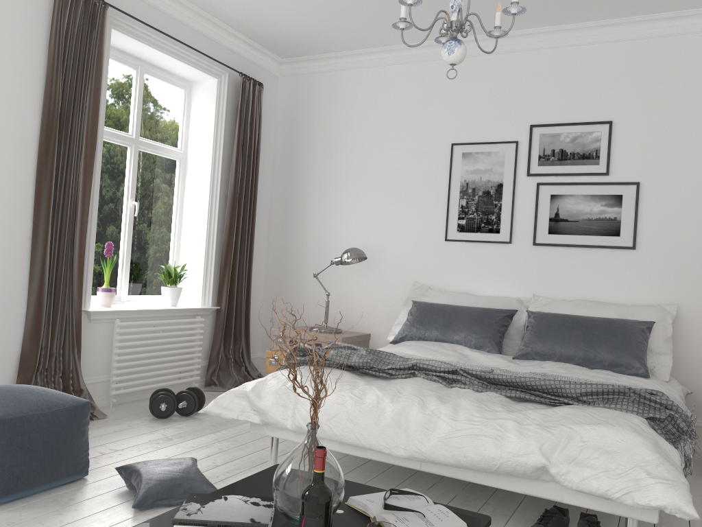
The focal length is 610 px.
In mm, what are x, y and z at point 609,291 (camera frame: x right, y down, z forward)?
(1887, 208, 4444)

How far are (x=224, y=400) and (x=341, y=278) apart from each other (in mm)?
2552

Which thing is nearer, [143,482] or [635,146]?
[143,482]

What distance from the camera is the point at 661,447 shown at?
2356 mm

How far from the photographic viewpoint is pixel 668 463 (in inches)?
87.4

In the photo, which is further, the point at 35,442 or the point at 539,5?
the point at 539,5

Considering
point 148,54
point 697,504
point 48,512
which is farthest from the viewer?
point 148,54

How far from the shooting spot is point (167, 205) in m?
5.18

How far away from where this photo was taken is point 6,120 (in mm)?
3530

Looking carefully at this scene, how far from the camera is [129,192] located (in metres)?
4.77

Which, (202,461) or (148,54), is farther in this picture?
(148,54)

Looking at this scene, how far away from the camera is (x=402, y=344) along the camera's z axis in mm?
4334

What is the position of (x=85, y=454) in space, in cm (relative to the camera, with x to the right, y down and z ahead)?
(-123, 89, 282)

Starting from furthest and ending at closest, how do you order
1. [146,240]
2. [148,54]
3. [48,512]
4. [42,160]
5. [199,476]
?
[146,240]
[148,54]
[42,160]
[199,476]
[48,512]

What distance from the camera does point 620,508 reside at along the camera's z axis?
90.1 inches

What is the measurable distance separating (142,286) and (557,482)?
371 centimetres

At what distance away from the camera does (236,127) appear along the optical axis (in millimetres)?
5234

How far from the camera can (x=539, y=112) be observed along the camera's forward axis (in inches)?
186

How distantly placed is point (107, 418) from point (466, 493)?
91.8 inches

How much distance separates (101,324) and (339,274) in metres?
2.09

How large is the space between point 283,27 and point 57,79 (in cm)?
197

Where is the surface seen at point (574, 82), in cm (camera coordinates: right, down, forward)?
(170, -137, 462)

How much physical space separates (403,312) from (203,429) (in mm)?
1791
